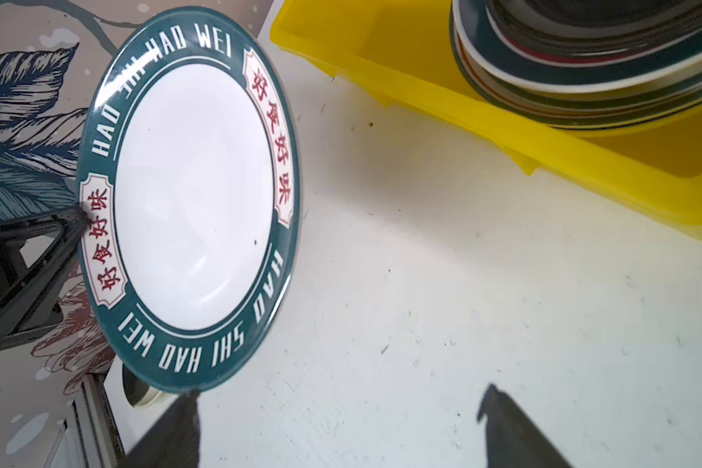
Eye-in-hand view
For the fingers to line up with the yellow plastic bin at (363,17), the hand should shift 2.6 cm right.
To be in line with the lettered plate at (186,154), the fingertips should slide 8.0 cm left.
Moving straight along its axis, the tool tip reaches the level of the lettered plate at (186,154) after 13.9 cm.
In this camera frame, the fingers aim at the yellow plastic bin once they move up.
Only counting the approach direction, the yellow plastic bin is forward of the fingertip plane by 39.5 cm.
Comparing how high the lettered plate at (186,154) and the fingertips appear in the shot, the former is higher.
